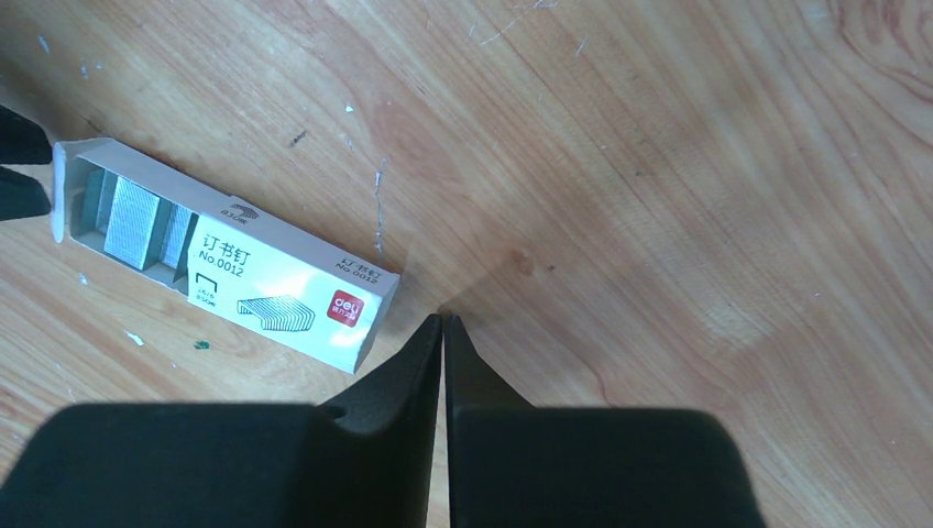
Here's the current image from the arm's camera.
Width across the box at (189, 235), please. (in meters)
0.031 m.
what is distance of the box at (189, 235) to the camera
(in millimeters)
135 mm.
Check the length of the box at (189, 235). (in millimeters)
92 mm.
